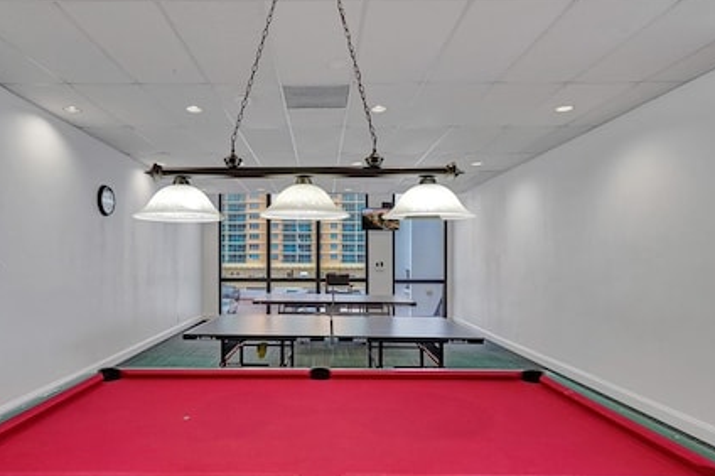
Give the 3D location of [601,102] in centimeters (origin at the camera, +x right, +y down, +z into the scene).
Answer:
(218, -122, 416)

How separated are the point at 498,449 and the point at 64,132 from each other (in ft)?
16.2

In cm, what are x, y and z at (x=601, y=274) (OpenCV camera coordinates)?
(253, 41, 469)

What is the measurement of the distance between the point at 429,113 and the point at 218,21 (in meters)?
2.34

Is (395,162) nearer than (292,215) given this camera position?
No

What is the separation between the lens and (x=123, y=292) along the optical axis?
5460 mm

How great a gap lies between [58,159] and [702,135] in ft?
18.9

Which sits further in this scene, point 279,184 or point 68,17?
point 279,184

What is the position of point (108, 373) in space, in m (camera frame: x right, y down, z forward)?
(-1.27, 0.69, 1.96)

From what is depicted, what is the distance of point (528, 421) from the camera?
162 centimetres

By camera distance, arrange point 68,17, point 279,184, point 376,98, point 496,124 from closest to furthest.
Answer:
point 68,17 < point 376,98 < point 496,124 < point 279,184

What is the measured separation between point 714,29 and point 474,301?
5.91 meters

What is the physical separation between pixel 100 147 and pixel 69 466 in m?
4.86

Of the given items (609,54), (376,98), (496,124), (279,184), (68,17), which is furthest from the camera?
(279,184)

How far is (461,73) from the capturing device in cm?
344

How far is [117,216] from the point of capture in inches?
211

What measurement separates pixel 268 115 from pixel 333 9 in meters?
1.81

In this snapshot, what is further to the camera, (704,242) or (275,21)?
(704,242)

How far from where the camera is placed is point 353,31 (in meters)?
2.74

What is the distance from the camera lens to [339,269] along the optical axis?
995 cm

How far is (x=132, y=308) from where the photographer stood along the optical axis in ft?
18.7

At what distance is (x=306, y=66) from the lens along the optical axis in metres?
3.17

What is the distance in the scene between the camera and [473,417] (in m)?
1.62
